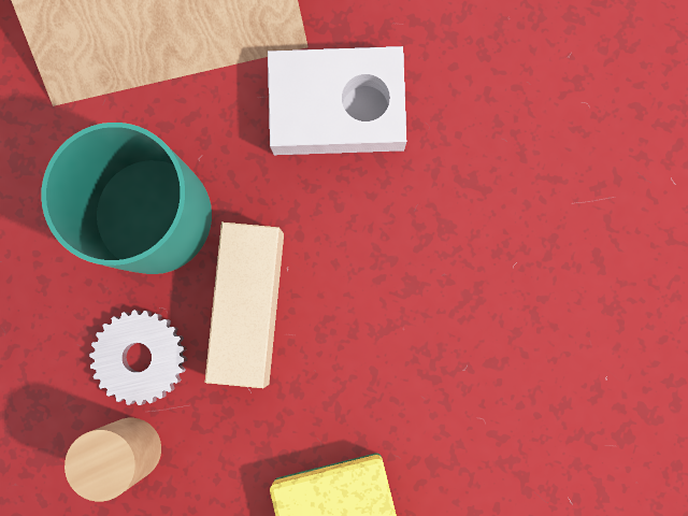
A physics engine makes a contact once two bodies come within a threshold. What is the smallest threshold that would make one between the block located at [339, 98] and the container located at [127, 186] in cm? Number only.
4
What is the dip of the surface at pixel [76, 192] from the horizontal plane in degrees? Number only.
90
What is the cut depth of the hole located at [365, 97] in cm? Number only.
2
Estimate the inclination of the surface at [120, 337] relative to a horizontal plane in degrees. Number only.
0
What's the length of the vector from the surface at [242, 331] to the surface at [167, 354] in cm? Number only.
5
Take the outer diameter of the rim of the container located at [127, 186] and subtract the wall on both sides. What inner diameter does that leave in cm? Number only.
6
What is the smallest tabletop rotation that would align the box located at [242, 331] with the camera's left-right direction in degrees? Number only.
85
